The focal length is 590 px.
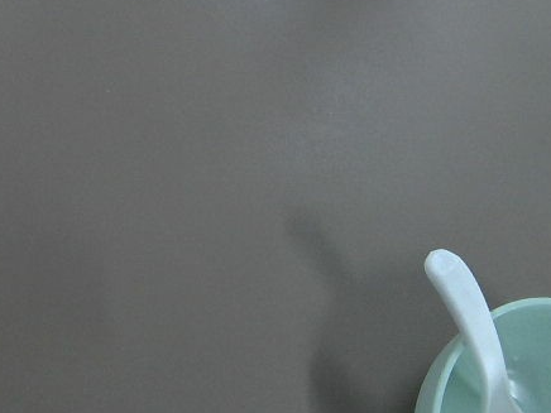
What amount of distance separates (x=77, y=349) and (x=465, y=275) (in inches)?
6.88

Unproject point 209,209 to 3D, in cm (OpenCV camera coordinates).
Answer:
(-3.5, 0.1, 30.7)

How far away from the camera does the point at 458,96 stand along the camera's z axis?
0.38 metres

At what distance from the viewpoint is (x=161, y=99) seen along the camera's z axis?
0.32 m

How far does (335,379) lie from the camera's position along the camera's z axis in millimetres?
299

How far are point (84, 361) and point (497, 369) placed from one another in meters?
0.18

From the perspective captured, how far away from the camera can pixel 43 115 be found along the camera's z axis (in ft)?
0.97

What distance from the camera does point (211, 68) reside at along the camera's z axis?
332 millimetres

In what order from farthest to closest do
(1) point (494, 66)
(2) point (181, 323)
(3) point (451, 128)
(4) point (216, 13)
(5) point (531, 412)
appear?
1. (1) point (494, 66)
2. (3) point (451, 128)
3. (4) point (216, 13)
4. (5) point (531, 412)
5. (2) point (181, 323)

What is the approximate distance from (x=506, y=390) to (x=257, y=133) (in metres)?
0.18

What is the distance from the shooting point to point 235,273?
0.30m

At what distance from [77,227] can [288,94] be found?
0.464ft

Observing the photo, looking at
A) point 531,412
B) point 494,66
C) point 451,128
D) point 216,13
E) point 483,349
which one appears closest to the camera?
point 483,349

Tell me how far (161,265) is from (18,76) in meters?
0.12

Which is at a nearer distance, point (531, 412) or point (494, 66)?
point (531, 412)

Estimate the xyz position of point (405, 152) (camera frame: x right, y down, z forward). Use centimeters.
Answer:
(7.7, -3.2, 35.2)

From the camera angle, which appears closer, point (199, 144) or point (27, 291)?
point (27, 291)

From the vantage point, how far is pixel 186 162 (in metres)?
0.31

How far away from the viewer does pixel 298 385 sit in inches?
11.54

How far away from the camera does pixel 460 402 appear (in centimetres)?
28.9

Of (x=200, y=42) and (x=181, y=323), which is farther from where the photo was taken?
(x=200, y=42)

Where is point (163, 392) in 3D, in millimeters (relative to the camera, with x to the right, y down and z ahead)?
(-52, 86, 275)

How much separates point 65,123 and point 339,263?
0.16 m
